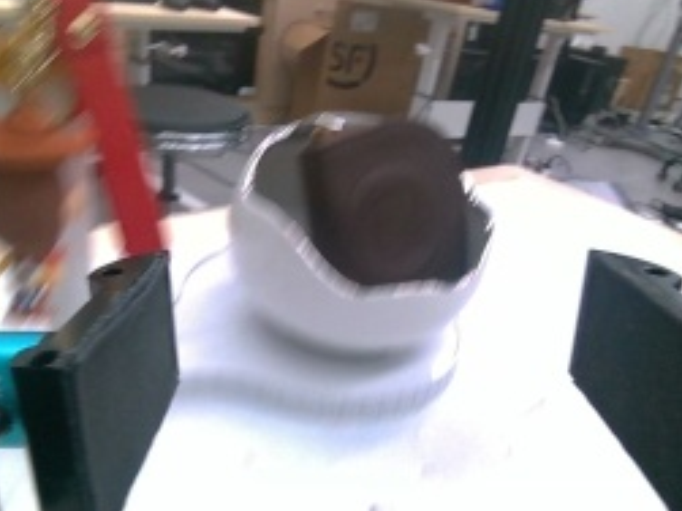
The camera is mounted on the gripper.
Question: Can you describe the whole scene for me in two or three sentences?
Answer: A pale bowl with a wavy rim sits on a white tabletop between two black gripper jaws, and a dark brown, squarish object with rounded corners rests inside it. Some blurry colourful items and a red strip are on the left. Behind the table is a cluttered room with a stool, desks and a cardboard box marked SF.

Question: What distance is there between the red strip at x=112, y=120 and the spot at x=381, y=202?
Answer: Roughly 0.132 m in a straight line.

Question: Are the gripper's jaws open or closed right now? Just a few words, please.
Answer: Open, with jaws wide apart.

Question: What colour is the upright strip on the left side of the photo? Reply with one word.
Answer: Red

